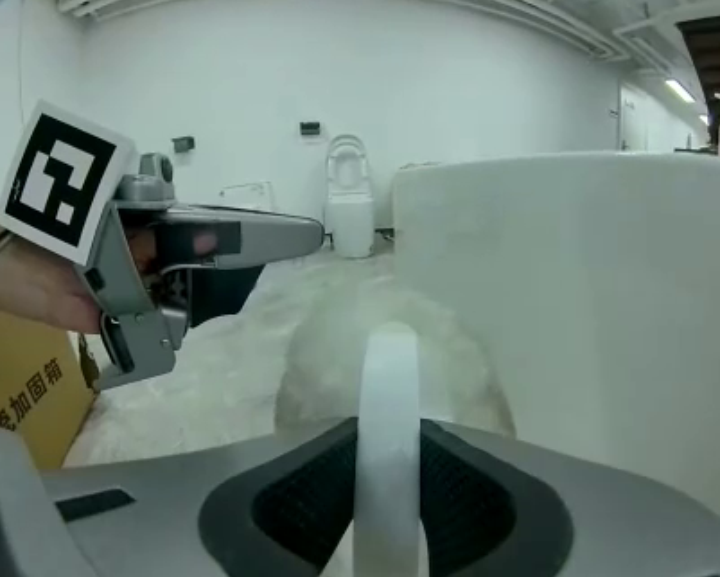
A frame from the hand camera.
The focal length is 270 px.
the surface at [209, 137] camera range: 2.17 metres
depth order the surface at [392, 58] vs the surface at [614, 96] - farther: the surface at [614, 96]
the surface at [304, 209] depth: 2.54 metres
the surface at [426, 88] distance to camera: 2.29 metres
